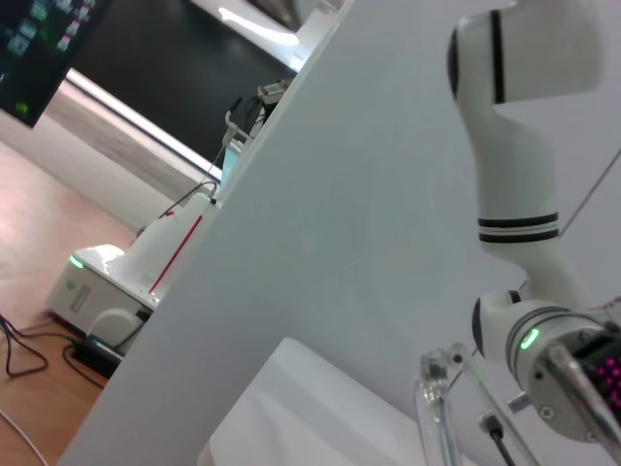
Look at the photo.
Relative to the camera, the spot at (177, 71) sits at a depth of 4.21 metres.
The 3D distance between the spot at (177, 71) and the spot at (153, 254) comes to 2.77 metres.
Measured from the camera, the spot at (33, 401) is 1.38 metres away.
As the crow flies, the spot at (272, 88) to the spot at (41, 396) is 1.43 metres.
